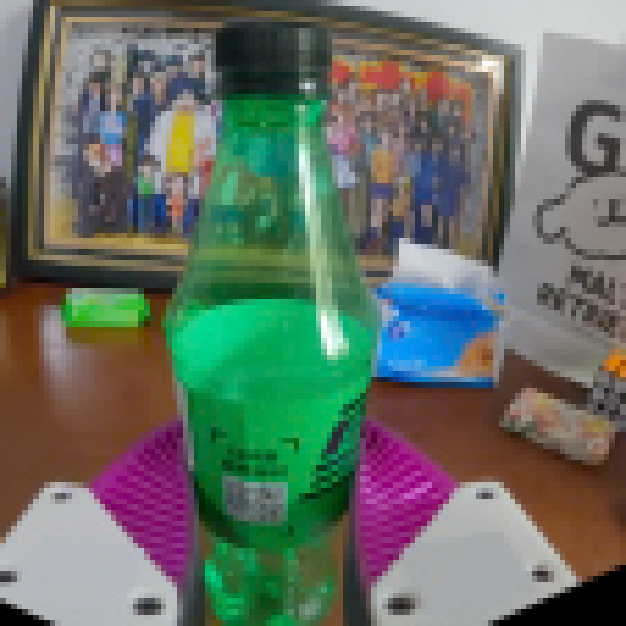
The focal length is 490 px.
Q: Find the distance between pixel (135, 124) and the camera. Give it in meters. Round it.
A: 0.49 m
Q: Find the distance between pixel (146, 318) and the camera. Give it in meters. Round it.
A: 0.49 m
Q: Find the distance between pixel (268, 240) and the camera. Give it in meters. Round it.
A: 0.10 m
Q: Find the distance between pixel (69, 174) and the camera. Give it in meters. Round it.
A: 0.48 m
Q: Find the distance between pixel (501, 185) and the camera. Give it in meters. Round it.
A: 0.59 m
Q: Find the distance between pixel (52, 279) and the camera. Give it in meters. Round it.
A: 0.51 m
